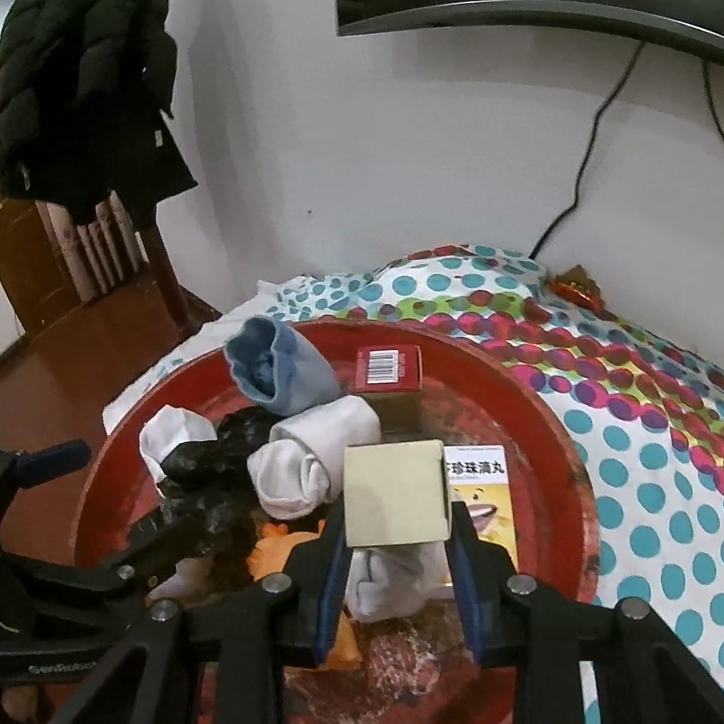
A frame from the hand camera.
Query: Before I pick it up, is the beige box seen at <395, 483> wider than 6 cm?
Result: no
Query: Estimate how far from the lens the blue sock seen at <277, 368> is.
Result: 20.9 cm
